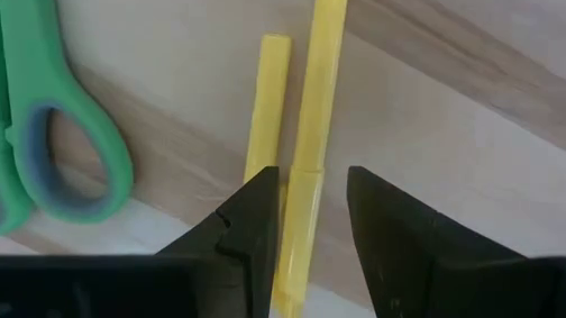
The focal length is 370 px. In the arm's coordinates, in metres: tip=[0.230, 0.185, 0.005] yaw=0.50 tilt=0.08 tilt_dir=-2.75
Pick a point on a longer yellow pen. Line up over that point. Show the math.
Longer yellow pen: pixel (316, 82)
Where the gripper would land: (314, 161)
Error right in the picture ≈ -0.001 m
Error up in the picture ≈ 0.026 m
Picture right, in the arm's axes = (cos(yaw), sin(yaw)) = (cos(0.50), sin(0.50)) = (0.878, 0.479)
Picture up, in the arm's axes = (-sin(yaw), cos(yaw)) = (-0.479, 0.878)
Move = error right × picture right + error up × picture up = -0.001 × (0.878, 0.479) + 0.026 × (-0.479, 0.878) = (-0.013, 0.022) m
Target = tip + move = (0.230, 0.185) + (-0.013, 0.022) = (0.217, 0.207) m
Length of the move = √((-0.013)² + 0.022²) = 0.026 m
Lined up before moving (within 0.02 m)? 0.026 ≥ 0.02, so no
